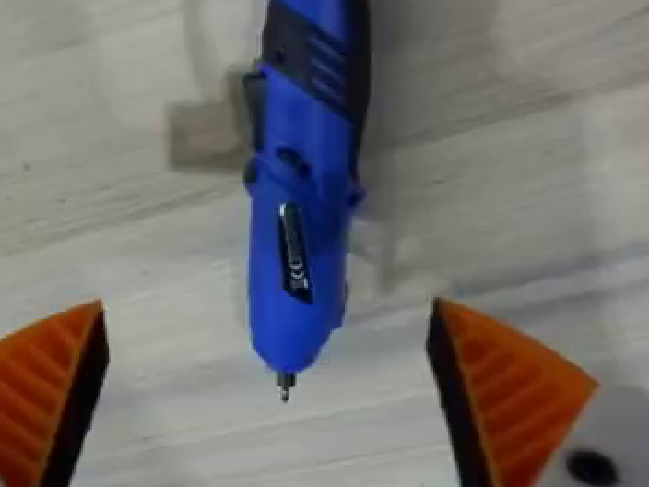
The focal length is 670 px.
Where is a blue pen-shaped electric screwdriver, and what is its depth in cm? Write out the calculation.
Position in the image: (308, 76)
Edges: (246, 183), (358, 183)
Span in pixels = 358 - 246 = 112 px
Real span ~ 5.1 cm
Depth = focal length * real span / span in pixels = 670 * 5.1 / 112 = 30.5 cm
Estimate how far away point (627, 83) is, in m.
0.306
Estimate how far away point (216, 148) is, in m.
0.336
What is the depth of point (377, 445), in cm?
40.9
